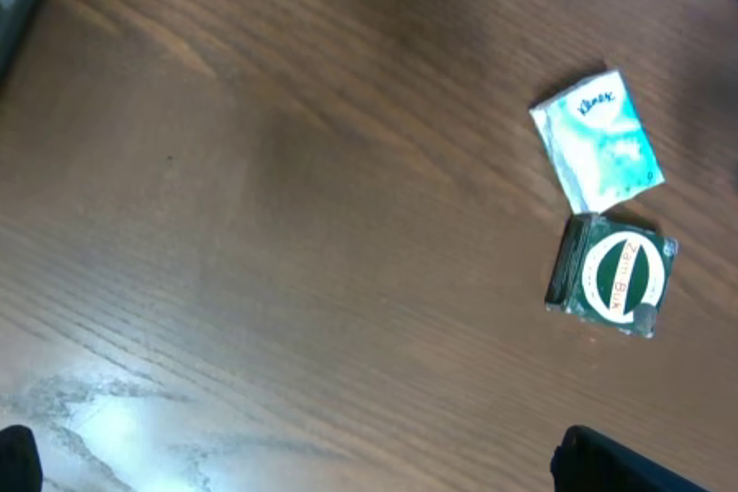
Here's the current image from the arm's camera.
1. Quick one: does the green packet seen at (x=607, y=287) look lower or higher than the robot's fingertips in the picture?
Higher.
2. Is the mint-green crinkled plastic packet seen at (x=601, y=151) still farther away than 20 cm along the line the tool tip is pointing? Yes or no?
Yes.
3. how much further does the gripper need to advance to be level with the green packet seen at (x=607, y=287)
21.6 cm.
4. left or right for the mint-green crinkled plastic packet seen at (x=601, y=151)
Right.
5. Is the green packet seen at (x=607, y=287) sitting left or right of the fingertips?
Right.
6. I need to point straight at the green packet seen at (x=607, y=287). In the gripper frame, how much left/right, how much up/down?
19.4 cm right, then 8.0 cm down.
